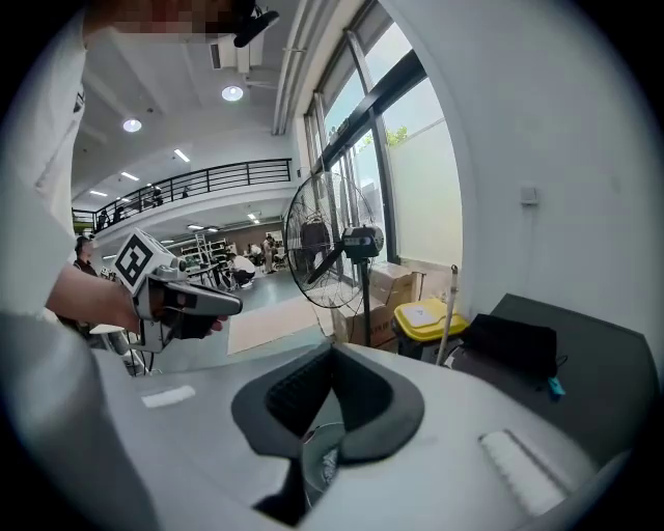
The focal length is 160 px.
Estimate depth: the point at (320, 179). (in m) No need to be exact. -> Approx. 0.7 metres
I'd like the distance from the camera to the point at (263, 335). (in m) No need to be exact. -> Approx. 1.7 metres
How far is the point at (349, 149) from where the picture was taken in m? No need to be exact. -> Approx. 2.1 metres
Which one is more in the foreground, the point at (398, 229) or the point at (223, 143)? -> The point at (398, 229)
